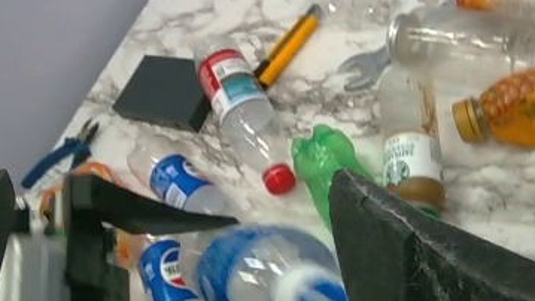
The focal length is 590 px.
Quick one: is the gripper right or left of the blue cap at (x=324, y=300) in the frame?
Left.
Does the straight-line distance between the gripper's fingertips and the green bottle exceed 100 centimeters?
No.
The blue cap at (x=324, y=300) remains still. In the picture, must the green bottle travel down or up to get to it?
Down.
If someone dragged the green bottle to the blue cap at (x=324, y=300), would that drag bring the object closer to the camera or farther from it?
Closer.
